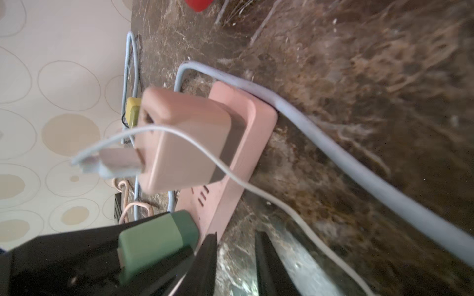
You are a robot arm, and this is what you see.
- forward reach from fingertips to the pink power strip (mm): 25
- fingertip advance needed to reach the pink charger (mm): 17
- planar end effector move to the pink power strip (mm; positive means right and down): -19, -4
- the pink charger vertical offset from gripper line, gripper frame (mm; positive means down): -61
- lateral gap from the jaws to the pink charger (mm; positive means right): -3
